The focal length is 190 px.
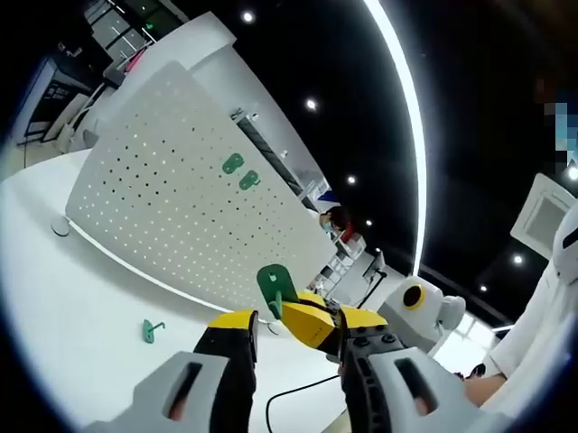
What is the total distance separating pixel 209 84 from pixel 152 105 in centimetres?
261.7

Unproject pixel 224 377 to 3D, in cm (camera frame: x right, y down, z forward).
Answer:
(-2.4, 5.4, 4.6)

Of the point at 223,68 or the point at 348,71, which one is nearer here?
the point at 348,71

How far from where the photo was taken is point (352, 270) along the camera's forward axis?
5390mm

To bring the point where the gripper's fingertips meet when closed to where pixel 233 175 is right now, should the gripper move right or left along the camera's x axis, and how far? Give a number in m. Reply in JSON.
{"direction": "left", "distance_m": 0.117}

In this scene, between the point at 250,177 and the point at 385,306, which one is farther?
the point at 250,177

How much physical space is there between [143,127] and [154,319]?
34.1 cm

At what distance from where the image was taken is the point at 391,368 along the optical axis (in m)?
0.042

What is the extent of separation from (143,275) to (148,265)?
0.108 ft

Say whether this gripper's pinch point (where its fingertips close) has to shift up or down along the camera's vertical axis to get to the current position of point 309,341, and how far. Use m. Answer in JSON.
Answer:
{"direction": "down", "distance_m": 0.039}

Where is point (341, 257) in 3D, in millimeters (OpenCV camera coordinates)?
(1278, 980, 4927)

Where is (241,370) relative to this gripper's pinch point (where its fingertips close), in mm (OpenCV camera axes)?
(-18, 8, -69)

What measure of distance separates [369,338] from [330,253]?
0.596m

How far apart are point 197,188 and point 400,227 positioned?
4483 mm

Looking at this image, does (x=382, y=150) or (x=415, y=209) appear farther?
(x=415, y=209)

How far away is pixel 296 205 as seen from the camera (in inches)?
18.92

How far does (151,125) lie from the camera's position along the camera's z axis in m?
0.228

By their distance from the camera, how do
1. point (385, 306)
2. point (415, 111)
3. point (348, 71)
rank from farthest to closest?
point (348, 71)
point (415, 111)
point (385, 306)

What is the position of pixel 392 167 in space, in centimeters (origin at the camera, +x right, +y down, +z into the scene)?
(161.6, -87.9, 275.3)

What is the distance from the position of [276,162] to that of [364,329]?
2.839 meters

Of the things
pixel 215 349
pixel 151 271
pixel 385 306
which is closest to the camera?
pixel 215 349

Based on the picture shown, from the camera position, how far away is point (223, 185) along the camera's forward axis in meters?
0.355

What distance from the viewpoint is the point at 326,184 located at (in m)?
3.259

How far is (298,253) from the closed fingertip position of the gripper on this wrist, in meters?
0.431

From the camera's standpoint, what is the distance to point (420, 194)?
2.096m

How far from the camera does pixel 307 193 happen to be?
9.630 ft

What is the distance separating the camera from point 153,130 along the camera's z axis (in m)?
0.233
